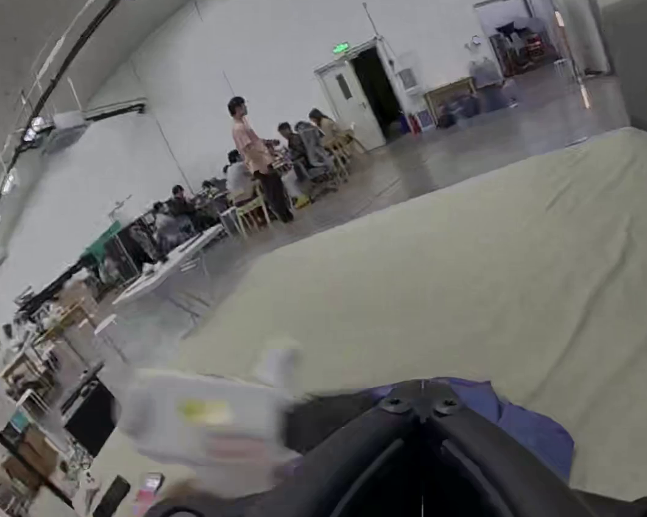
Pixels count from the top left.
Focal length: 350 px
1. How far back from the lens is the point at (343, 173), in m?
That's 5.616 m.
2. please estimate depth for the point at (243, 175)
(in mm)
Approximately 5022 mm.
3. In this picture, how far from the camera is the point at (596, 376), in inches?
Somewhere near 14.1 in.
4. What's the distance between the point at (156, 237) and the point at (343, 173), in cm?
Just about 410.1 cm.
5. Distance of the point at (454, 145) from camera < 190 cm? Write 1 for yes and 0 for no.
0
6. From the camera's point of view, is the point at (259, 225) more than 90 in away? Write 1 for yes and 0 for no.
1
